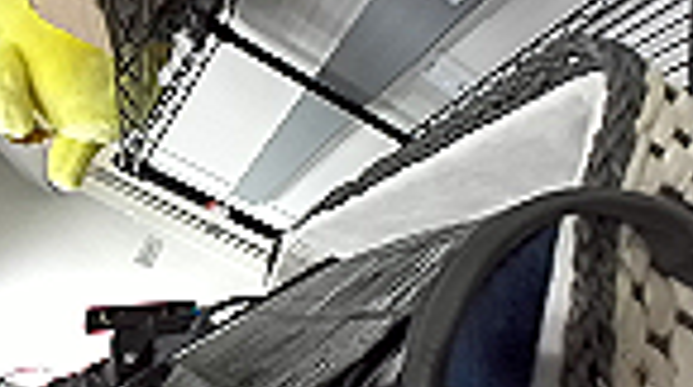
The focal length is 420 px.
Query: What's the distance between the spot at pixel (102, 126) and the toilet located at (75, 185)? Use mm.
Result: Not in frame
Query: What depth does the camera see the spot at pixel (346, 97) at? Use mm.
Result: 917 millimetres
Query: Give me the range from the camera to the spot at pixel (322, 35). Use mm.
Result: 826 millimetres
Query: Find a yellow plush. Give the pixel, then the depth in mm.
Result: (35, 78), 518 millimetres
